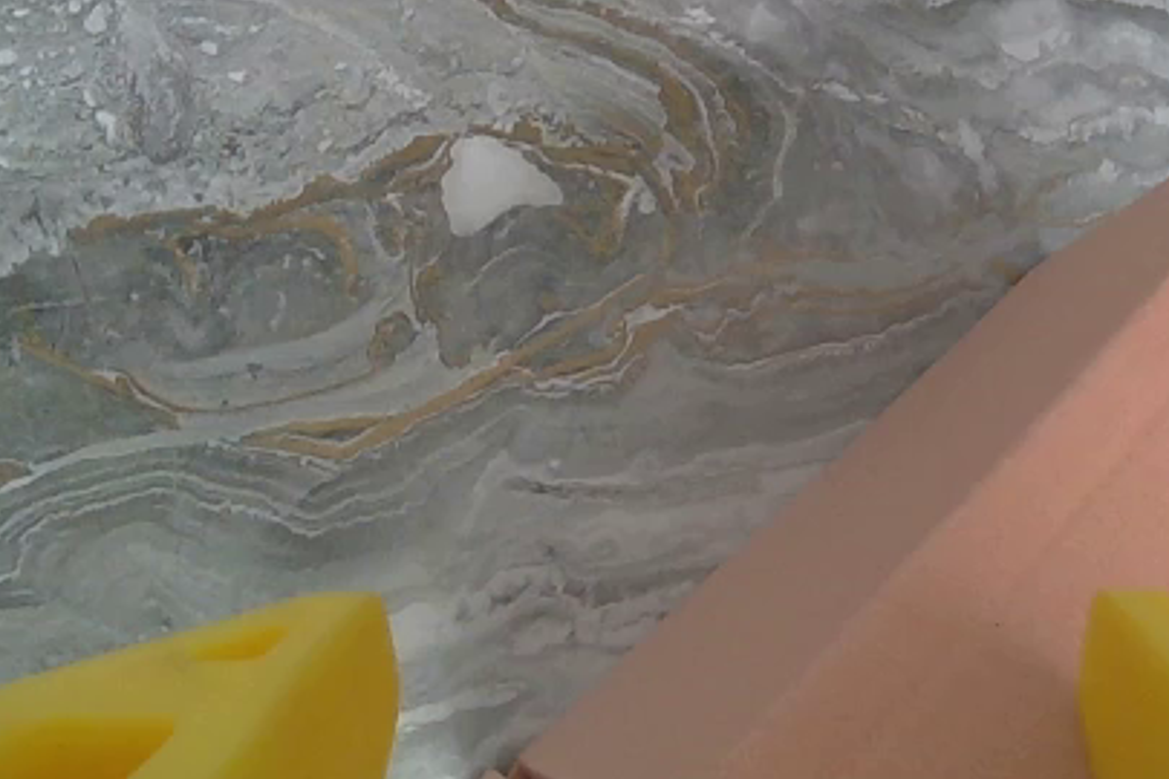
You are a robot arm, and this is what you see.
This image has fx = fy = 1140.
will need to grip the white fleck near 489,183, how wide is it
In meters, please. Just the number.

0.017

